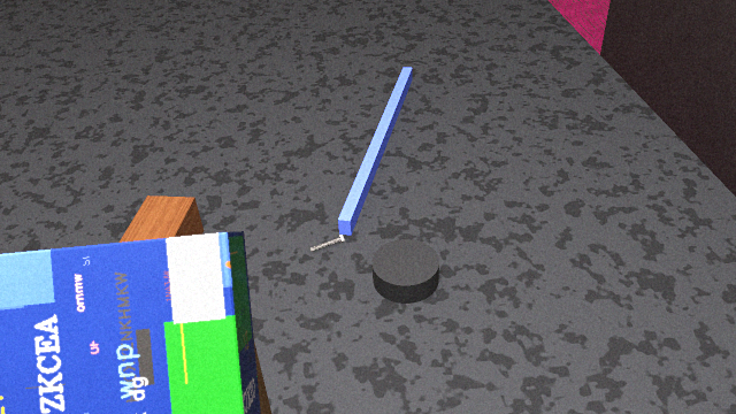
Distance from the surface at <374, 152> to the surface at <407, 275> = 140 mm
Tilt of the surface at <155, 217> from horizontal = 0°
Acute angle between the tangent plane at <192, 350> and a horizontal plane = 50°
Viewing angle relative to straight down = 51°
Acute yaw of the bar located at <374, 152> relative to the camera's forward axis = 16°
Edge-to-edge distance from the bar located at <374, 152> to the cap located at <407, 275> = 36 mm
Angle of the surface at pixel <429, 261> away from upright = 90°
